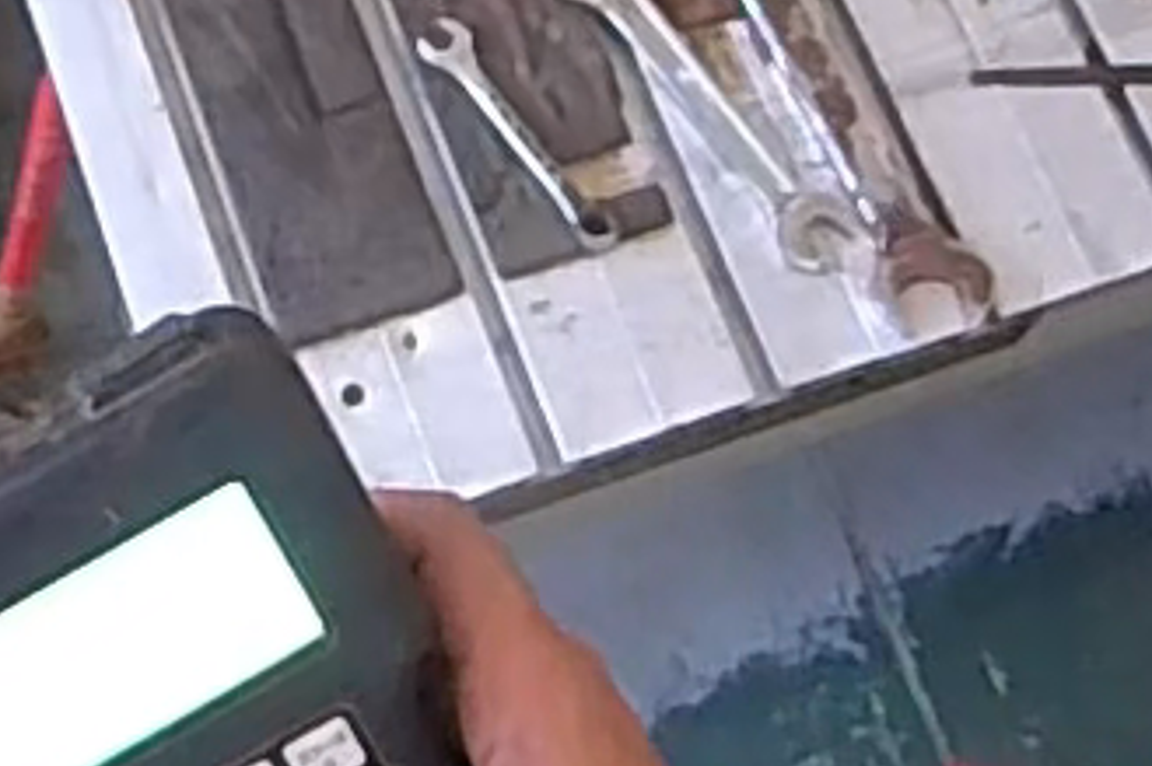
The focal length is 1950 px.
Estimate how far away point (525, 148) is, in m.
0.864
